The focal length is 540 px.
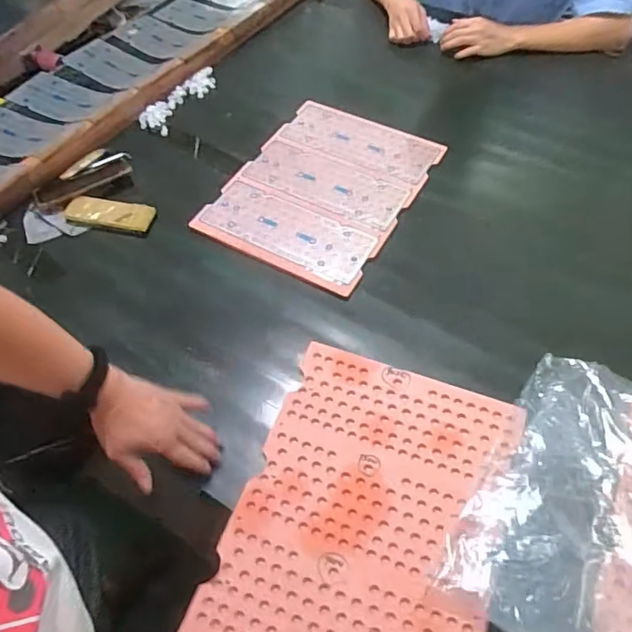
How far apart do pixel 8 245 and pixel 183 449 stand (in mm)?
490

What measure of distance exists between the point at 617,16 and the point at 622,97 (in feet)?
0.56

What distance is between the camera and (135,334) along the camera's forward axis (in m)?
0.76

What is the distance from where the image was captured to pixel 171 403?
0.61m

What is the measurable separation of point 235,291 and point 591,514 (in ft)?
1.73

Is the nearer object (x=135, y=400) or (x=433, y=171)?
(x=135, y=400)

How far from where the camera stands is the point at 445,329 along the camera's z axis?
741mm

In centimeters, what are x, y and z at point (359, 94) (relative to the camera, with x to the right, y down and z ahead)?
(8.4, -42.9, 104.2)

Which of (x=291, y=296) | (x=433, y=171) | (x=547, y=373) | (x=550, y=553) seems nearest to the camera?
(x=550, y=553)

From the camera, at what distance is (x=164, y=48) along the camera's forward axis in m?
1.13

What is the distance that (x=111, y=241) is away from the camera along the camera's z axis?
0.84 meters

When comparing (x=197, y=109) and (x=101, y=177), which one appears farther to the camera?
(x=197, y=109)

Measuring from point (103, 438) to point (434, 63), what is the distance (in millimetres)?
975

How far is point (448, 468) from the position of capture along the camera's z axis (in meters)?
0.64

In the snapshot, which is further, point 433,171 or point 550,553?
point 433,171

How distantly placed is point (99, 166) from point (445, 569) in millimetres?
819

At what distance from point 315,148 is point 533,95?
1.515 feet

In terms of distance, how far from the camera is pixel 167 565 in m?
1.20

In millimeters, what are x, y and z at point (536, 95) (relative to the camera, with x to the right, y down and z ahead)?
(434, -434, 1058)

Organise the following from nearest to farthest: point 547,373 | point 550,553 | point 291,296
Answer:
point 550,553 < point 547,373 < point 291,296

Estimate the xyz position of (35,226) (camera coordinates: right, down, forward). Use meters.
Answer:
(-0.440, -0.141, 0.846)

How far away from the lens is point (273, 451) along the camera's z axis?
65.2 centimetres

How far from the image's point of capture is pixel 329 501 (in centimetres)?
62.0
